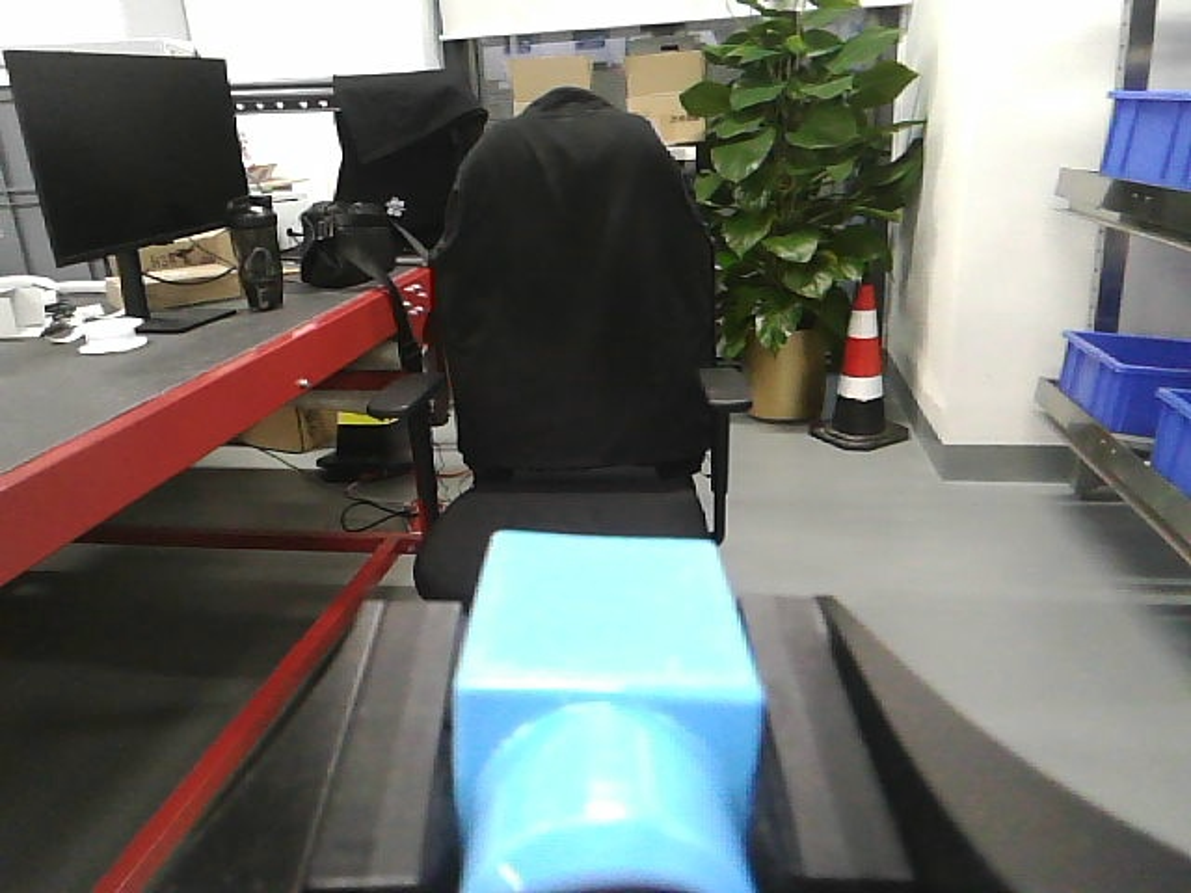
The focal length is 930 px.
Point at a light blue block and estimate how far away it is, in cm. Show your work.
Position in the image: (609, 642)
Edge pixels: (453, 711), (763, 711)
Size in pixels = 763 - 453 = 310 px
Actual size ~ 2.8 cm
Distance = focal length * actual size / size in pixels = 930 * 2.8 / 310 = 8.4 cm
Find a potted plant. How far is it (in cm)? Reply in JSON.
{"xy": [801, 168], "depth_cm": 270.7}
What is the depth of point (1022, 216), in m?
2.31
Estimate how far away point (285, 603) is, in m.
2.13
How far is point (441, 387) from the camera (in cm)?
174.8
